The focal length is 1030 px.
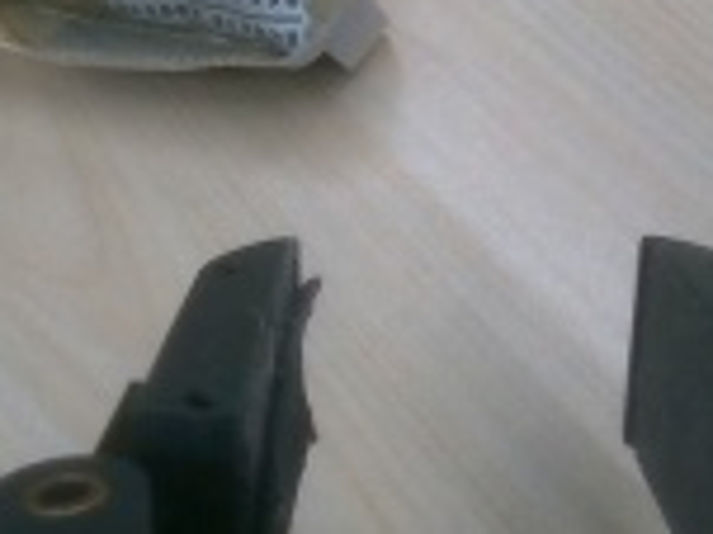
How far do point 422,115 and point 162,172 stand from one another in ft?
0.138

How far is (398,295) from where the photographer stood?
147 millimetres

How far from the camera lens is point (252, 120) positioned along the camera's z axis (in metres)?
0.165

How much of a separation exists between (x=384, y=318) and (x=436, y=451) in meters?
0.021

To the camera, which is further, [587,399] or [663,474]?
[587,399]

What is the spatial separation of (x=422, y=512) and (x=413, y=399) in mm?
15

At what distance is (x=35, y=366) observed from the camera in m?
0.153

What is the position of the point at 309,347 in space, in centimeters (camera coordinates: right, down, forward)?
(-0.7, 1.1, 14.6)

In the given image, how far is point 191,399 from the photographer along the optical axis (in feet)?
0.247

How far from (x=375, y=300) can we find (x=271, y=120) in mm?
36

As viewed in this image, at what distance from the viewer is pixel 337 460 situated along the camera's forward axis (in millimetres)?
138

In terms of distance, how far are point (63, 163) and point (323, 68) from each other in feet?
0.148

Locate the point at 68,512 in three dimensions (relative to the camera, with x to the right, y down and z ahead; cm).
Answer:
(-1.9, 1.6, 6.7)

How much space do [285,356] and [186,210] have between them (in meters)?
0.078

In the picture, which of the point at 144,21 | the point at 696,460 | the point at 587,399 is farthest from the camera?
the point at 144,21

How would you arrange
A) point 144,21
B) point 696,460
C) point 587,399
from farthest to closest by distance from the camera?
point 144,21 > point 587,399 > point 696,460

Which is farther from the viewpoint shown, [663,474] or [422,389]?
[422,389]

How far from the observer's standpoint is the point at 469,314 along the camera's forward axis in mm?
144

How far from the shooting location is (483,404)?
13.8 cm

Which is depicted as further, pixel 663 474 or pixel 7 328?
pixel 7 328

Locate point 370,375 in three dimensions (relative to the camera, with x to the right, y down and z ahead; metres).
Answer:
(0.002, 0.015, 0.143)

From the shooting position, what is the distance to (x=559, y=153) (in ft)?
0.497

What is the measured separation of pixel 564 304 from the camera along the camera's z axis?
0.141m
